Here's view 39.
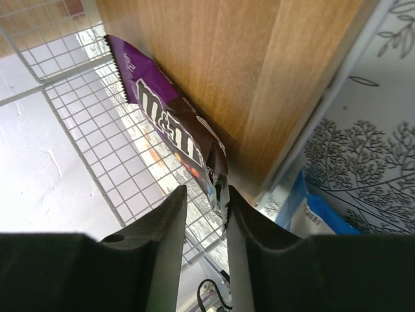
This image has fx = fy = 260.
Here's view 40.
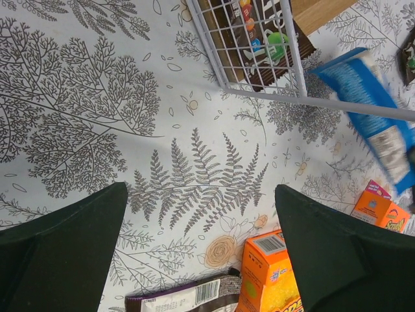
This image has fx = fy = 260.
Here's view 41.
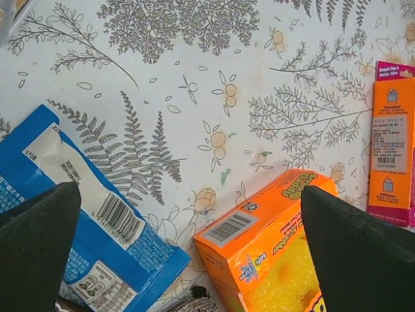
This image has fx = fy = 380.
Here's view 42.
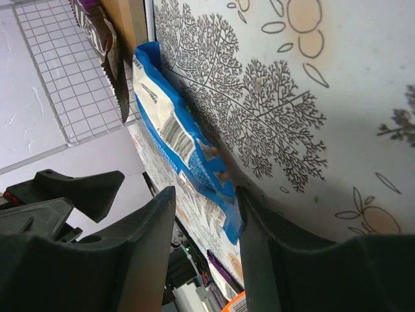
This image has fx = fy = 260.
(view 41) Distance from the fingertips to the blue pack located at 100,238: 87mm.
